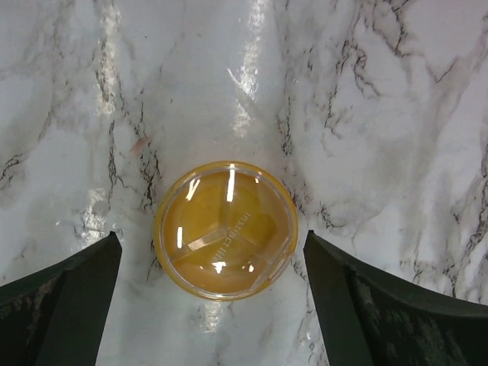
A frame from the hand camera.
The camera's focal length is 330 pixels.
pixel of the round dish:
(224, 229)
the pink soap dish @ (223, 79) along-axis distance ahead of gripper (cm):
no pink soap dish in this image
